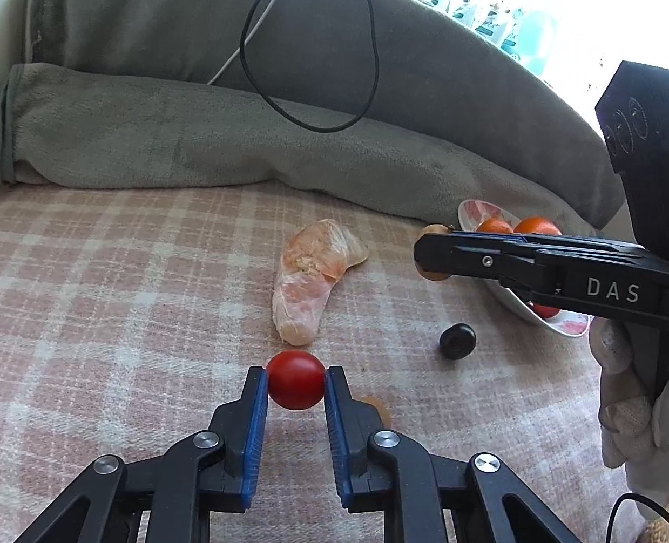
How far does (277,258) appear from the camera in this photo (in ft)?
0.697

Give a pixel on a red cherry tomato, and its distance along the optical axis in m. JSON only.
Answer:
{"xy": [296, 387], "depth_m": 0.119}

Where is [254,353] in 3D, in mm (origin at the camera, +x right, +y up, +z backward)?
(-40, -41, -160)

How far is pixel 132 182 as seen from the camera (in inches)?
8.27

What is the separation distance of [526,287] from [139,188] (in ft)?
0.834

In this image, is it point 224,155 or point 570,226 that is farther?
point 570,226

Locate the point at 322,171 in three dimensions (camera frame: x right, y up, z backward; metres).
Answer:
(-0.008, 0.081, -0.261)

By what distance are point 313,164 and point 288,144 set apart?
0.026 m

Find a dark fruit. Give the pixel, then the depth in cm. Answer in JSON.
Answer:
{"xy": [458, 341], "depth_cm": 19.4}

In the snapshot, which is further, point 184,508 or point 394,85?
point 394,85

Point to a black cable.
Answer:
(371, 50)

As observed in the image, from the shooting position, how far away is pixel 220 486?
6.2 cm

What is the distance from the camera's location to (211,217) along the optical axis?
21.8 cm

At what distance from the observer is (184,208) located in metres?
0.217

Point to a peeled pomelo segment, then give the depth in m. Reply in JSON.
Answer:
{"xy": [311, 278], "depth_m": 0.186}

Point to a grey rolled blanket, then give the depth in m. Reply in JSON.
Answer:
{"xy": [205, 137], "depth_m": 0.222}

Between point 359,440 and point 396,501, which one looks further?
point 359,440

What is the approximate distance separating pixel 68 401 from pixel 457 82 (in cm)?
37.6

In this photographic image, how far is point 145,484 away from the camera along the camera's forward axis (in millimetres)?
58

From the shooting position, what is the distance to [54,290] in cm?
13.5

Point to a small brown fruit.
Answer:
(381,410)

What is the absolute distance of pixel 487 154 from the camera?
0.333 m

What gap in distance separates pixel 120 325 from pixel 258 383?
8.9cm
